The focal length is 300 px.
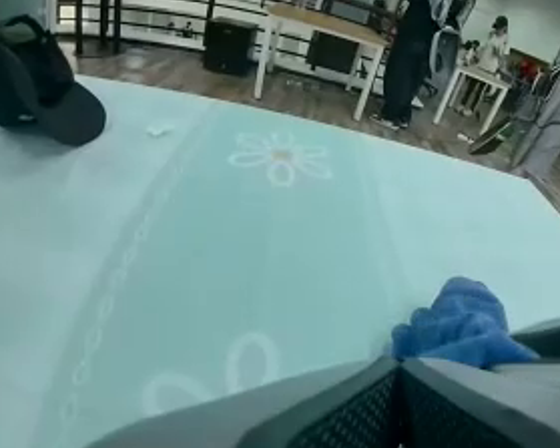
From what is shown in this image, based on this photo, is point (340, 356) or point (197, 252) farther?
point (197, 252)

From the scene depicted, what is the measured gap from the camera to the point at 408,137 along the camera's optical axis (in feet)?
8.13

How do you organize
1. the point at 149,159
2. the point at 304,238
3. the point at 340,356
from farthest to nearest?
the point at 149,159
the point at 304,238
the point at 340,356

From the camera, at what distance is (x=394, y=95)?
8.039 ft

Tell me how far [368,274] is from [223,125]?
33.5 centimetres

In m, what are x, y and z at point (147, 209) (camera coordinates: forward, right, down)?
(0.327, -0.137, -0.013)

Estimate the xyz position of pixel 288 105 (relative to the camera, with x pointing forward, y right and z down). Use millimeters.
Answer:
(2506, 31, -991)

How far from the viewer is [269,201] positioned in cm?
36.0

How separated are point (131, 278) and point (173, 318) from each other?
0.06 m

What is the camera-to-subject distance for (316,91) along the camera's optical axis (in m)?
2.91

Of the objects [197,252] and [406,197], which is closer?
[197,252]

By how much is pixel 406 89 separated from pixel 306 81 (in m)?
1.16

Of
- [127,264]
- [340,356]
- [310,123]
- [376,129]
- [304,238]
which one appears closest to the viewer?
[340,356]

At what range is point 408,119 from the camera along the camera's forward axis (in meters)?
2.60

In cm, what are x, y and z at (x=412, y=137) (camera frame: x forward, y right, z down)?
(249.8, 116.5, -80.4)

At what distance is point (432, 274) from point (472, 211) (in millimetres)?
187

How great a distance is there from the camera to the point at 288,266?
0.955 feet

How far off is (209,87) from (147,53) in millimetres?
1155

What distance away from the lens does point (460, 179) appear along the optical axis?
0.48 m

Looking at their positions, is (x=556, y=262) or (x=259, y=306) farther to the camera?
(x=556, y=262)

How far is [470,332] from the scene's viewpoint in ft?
0.50

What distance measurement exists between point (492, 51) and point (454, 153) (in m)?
2.10

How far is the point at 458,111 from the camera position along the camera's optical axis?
3645 mm
